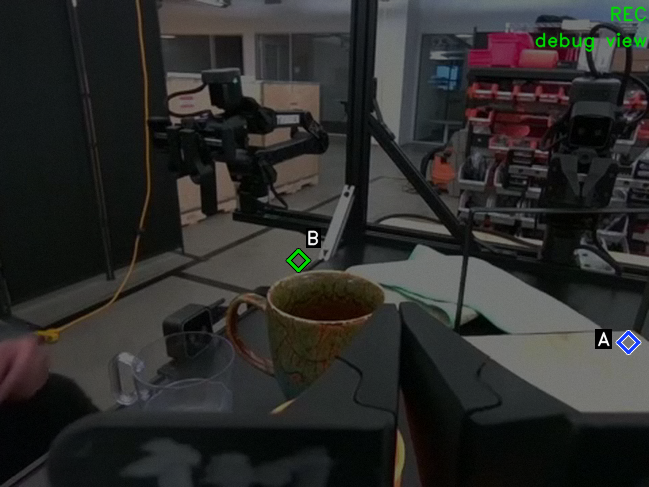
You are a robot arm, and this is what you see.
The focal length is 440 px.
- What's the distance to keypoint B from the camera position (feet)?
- Approximately 11.2ft.
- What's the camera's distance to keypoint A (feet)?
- 1.4ft, roughly.
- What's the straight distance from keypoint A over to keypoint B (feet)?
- About 10.0ft, straight-line.
